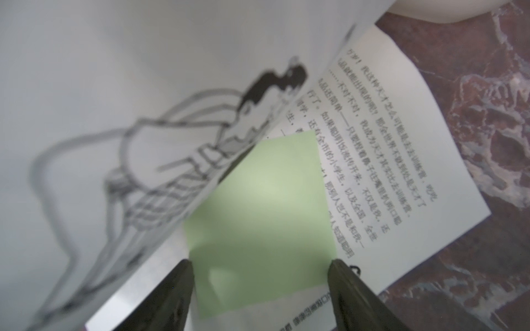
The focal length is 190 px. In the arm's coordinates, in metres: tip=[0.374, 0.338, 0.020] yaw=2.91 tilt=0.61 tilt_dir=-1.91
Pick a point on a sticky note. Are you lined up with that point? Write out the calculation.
Sticky note: at (264, 218)
Spot straight below the gripper: (260, 265)
Error right in the image ≈ 0.002 m
Error up in the image ≈ 0.024 m
Image right, in the arm's axes = (cos(yaw), sin(yaw)) = (cos(2.91), sin(2.91)) = (-0.973, 0.230)
Image up, in the arm's axes = (-sin(yaw), cos(yaw)) = (-0.230, -0.973)
Move = error right × image right + error up × image up = 0.002 × (-0.973, 0.230) + 0.024 × (-0.230, -0.973) = (-0.007, -0.023) m
Target = tip + move = (0.374, 0.338) + (-0.007, -0.023) = (0.367, 0.315) m
Length of the move = √((-0.007)² + (-0.023)²) = 0.024 m
Lined up (within 0.02 m)? 0.024 ≥ 0.02, so no
